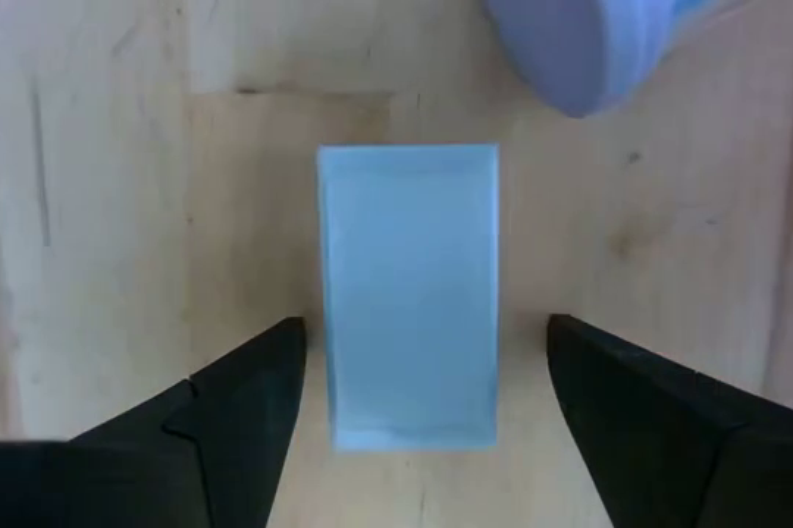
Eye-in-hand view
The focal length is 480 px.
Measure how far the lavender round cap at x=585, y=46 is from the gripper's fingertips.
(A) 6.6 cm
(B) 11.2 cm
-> (A) 6.6 cm
